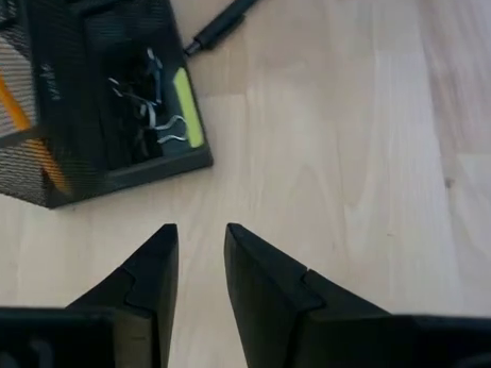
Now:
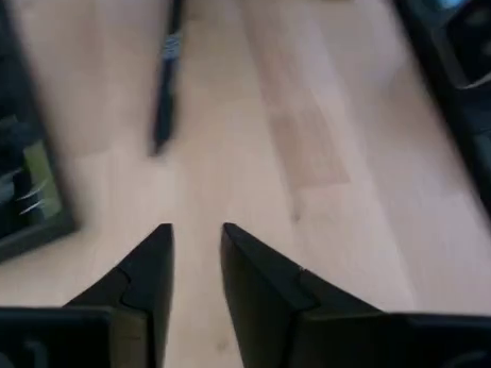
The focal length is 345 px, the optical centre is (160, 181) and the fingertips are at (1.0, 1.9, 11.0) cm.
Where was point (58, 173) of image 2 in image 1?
[199, 109]
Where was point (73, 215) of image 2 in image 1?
[210, 150]
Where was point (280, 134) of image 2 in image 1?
[440, 92]
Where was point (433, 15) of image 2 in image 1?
out of view
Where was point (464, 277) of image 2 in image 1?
out of view
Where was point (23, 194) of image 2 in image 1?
[163, 124]
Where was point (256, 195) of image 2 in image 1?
[406, 153]
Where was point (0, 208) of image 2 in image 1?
[141, 135]
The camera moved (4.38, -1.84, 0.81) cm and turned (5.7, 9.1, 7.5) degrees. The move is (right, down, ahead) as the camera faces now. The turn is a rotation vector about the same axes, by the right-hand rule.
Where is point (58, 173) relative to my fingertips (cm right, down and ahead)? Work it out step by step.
Same point in image 1: (199, 109)
Lens distortion: small
Corrected for the turn = (199, 109) rotated by (-5.7, -9.1, -7.5) degrees = (137, 144)
Parallax in x = 137 − 58 = 79 px
Pixels from centre = 137 − 160 = -23 px
Depth = (focal length × move right − pixels from centre × move ahead) ÷ parallax = (345 × 4.38 − (-23) × 0.81) ÷ 79 = (1511.1 − (-18.63)) ÷ 79 = 1529.73 ÷ 79 = 19.4 cm
Right of the camera = (x − centre x) × depth ÷ focal length = (58 − 160) × 19.4 ÷ 345 = -5.7 cm
Down from the camera = (y − centre y) × depth ÷ focal length = (173 − 181) × 19.4 ÷ 345 = -0.4 cm
Offset = (right, down, depth) − fingertips = (-5.7, -0.4, 19.4) − (1.0, 1.9, 11.0) = (-6.7, -2.3, 8.4) cm
Is that point where the fingertips would close? no
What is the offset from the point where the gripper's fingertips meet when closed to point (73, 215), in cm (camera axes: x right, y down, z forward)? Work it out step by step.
Same point in image 1: (210, 150)
Lens distortion: small
Corrected for the turn = (210, 150) rotated by (-5.7, -9.1, -7.5) degrees = (153, 182)
Parallax in x = 153 − 73 = 80 px
Pixels from centre = 153 − 160 = -7 px
Depth = (focal length × move right − pixels from centre × move ahead) ÷ parallax = (345 × 4.38 − (-7) × 0.81) ÷ 80 = (1511.1 − (-5.67)) ÷ 80 = 1516.77 ÷ 80 = 19.0 cm
Right of the camera = (x − centre x) × depth ÷ focal length = (73 − 160) × 19.0 ÷ 345 = -4.8 cm
Down from the camera = (y − centre y) × depth ÷ focal length = (215 − 181) × 19.0 ÷ 345 = 1.9 cm
Offset = (right, down, depth) − fingertips = (-4.8, 1.9, 19.0) − (1.0, 1.9, 11.0) = (-5.8, 0.0, 8.0) cm
Is that point where the fingertips would close? no
